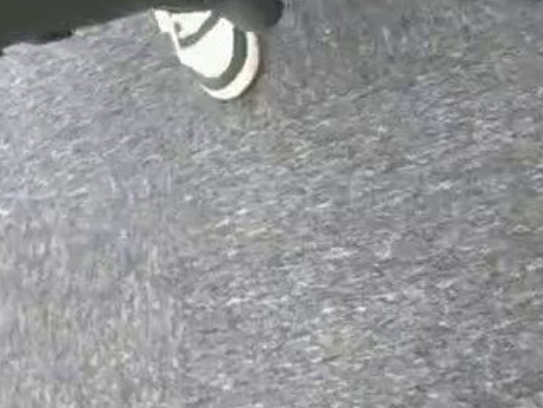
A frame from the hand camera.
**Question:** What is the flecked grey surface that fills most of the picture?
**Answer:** It is a carpeted floor.

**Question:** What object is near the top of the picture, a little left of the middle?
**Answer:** It is the toe end of a shoe.

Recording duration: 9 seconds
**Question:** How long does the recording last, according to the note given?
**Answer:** The recording lasts 9 seconds.

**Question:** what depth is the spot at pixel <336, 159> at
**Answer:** I'd estimate 733 millimetres.

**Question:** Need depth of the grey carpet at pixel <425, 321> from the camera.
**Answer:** It's 622 millimetres away.

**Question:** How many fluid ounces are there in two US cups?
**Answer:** 16 fluid ounces

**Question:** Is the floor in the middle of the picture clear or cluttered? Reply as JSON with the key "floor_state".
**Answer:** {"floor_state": "clear"}

